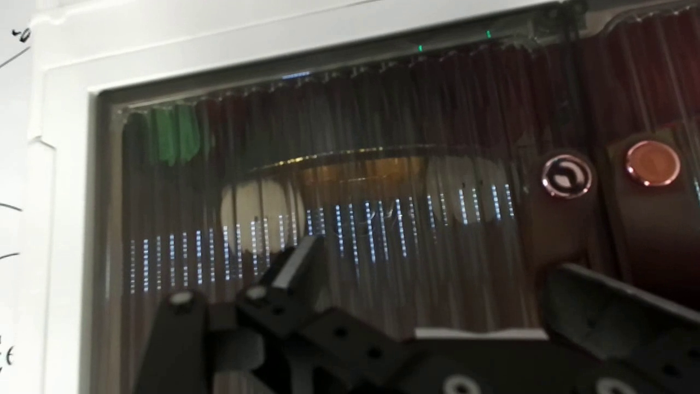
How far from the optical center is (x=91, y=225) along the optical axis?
0.180m

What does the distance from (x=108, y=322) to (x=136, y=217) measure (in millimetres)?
47

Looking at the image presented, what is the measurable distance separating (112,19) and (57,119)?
0.053 m

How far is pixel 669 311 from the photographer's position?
102 millimetres

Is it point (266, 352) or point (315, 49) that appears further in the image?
point (315, 49)

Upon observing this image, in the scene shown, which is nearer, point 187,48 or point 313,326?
point 313,326

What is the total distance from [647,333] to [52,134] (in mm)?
237

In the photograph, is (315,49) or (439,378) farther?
(315,49)

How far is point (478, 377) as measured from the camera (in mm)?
75

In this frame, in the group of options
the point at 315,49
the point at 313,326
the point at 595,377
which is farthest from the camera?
the point at 315,49

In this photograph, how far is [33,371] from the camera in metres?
0.169

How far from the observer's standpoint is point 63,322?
6.76 inches

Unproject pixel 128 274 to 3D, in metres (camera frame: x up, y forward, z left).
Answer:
(-0.035, 0.182, 0.100)

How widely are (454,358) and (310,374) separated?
3.2 cm

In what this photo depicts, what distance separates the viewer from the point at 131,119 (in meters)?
0.190

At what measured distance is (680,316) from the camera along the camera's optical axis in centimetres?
10.1

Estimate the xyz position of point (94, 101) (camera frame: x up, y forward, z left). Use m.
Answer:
(0.045, 0.187, 0.120)

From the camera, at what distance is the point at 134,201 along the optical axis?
0.188m

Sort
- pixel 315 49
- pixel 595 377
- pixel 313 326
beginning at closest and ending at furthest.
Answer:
pixel 595 377, pixel 313 326, pixel 315 49

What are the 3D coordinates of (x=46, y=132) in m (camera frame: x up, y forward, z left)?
(0.030, 0.186, 0.141)

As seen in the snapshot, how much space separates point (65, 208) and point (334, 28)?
0.470 ft

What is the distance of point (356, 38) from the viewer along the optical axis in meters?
0.161

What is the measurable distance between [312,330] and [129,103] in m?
0.161
